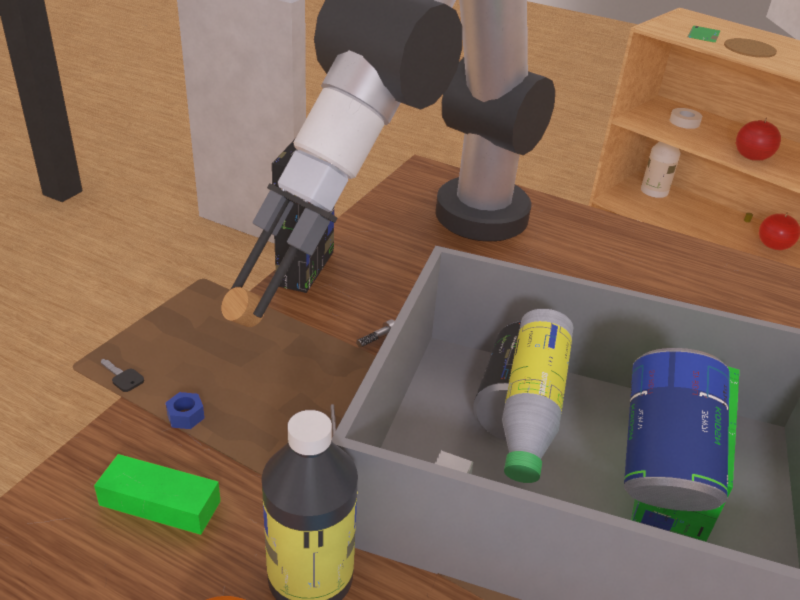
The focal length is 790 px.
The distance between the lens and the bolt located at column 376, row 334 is 87.5 centimeters.
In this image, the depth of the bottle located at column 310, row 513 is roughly 54.6 centimeters.
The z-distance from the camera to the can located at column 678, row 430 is 58.1 centimeters.
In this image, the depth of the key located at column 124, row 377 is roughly 80.9 centimeters.
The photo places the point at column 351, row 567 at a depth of 62.3 centimeters.
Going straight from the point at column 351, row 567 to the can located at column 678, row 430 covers 27.3 centimeters.
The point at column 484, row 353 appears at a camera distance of 87.9 centimeters.
